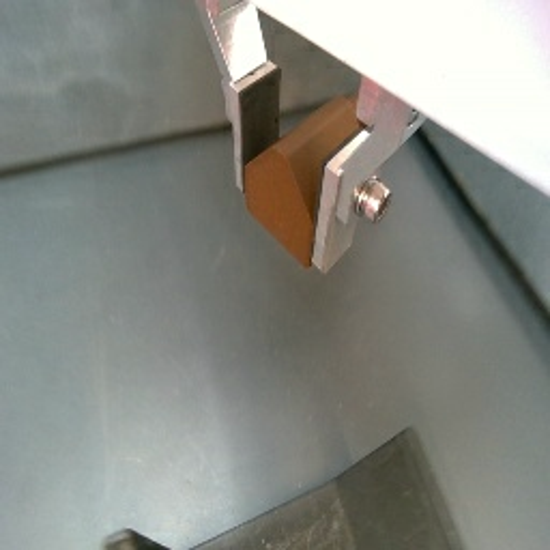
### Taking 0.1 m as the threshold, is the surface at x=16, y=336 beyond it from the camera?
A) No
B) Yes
B

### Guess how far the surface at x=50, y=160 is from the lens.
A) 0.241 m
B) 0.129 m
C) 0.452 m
A

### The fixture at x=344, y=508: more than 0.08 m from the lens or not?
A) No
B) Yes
B

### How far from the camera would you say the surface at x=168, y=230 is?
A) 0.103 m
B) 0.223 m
B

